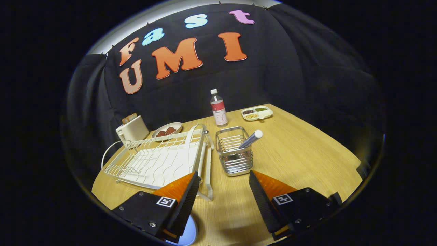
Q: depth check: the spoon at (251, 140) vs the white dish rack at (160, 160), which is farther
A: The white dish rack.
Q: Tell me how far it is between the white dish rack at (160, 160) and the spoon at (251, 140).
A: 0.334 meters.
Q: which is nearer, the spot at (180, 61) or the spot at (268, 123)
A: The spot at (268, 123).
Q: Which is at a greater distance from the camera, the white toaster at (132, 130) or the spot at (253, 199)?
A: The white toaster at (132, 130).
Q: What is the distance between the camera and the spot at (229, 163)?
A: 0.210 meters.
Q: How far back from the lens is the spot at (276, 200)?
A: 0.061 meters.
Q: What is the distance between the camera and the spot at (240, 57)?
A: 0.580 meters.
